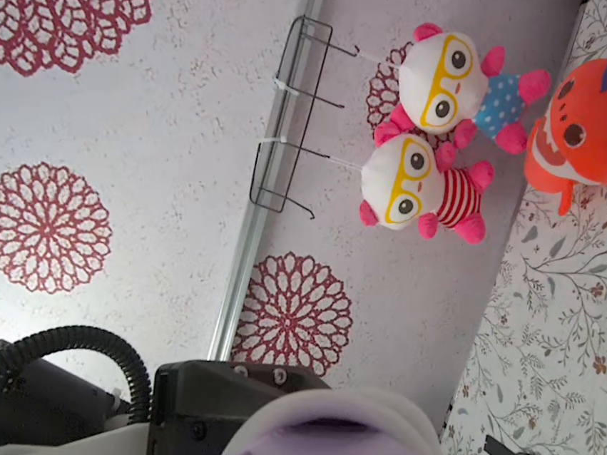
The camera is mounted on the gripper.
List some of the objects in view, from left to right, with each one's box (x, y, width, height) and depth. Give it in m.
- black wire hook rack: [250, 16, 112, 204]; 0.658 m
- pink panda plush toy: [360, 133, 134, 112]; 0.649 m
- pink panda plush toy: [377, 24, 174, 141]; 0.619 m

